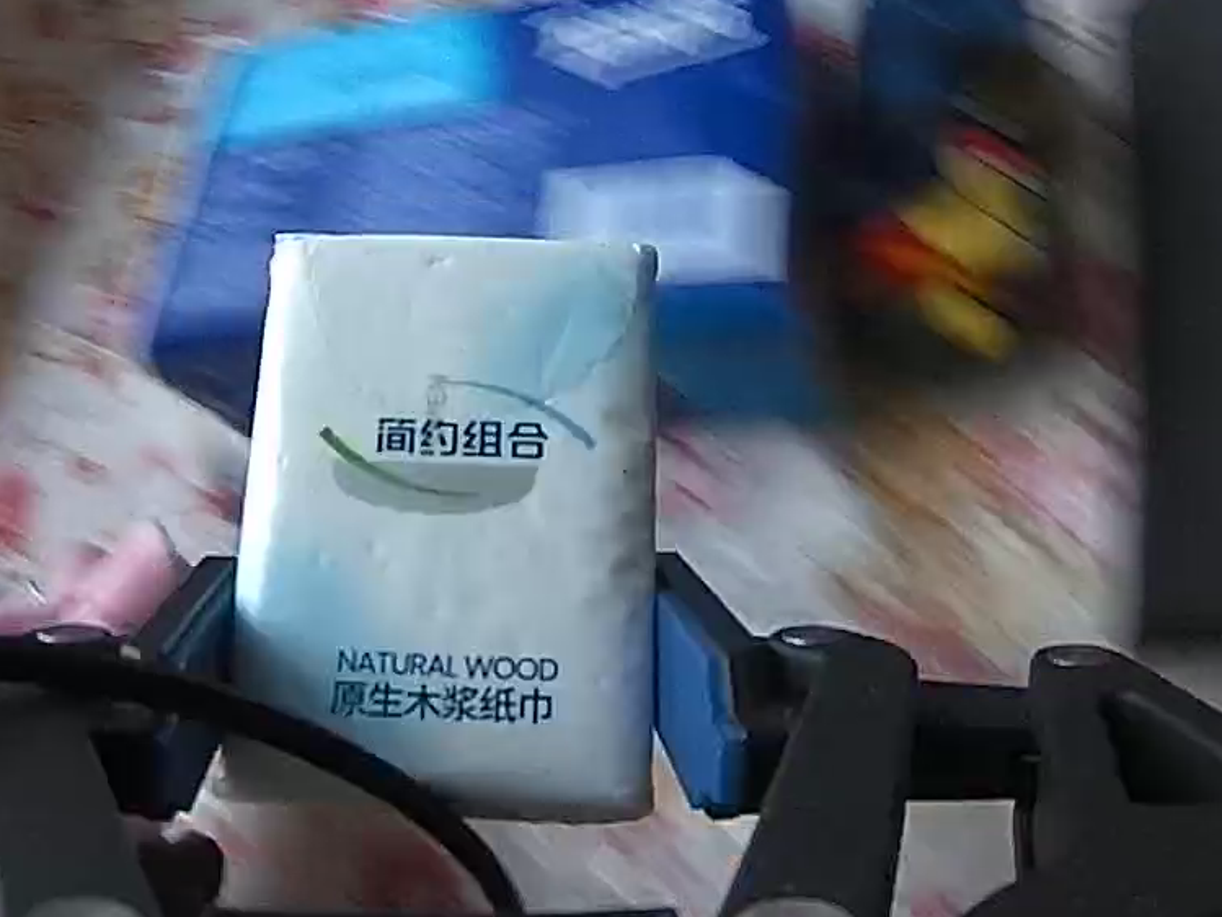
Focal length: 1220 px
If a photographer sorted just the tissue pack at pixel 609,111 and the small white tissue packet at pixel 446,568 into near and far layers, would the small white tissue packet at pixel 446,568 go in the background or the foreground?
the foreground
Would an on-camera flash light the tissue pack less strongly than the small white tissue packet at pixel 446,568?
yes
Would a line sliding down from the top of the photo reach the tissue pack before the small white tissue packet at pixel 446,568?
yes
